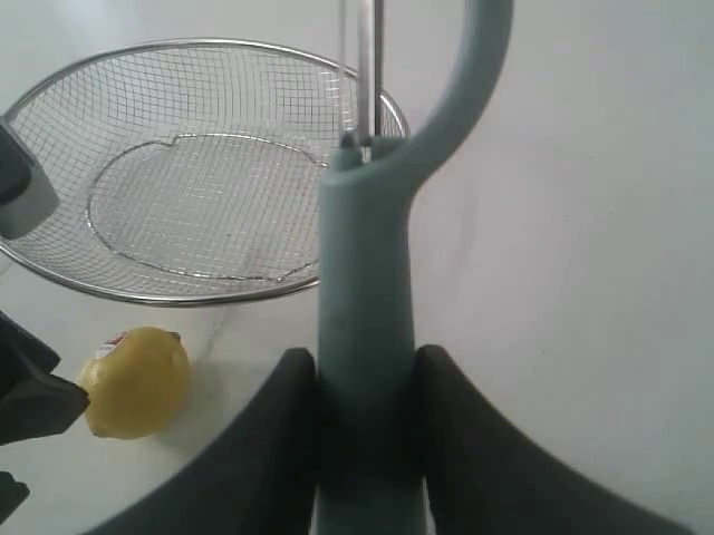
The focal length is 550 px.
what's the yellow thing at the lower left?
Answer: a lemon with a sticker on it
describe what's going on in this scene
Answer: a dark gripper is holding a tool with a muted teal handle and some metal at the top, over a plain pale surface. behind it there's a round wire mesh basket, with a yellow fruit sitting nearby. more dark gripper-like parts poke in from the left edge.
What's the difference between how far point (x=113, y=172) is and how far point (x=681, y=173) is from the camera? Answer in a sentence.
Answer: That's about 70 mm.
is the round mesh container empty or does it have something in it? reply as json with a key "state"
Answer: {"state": "empty"}
Say whether the point at (x=367, y=269) sits closer to the lens than point (x=512, y=283) does.
Answer: yes
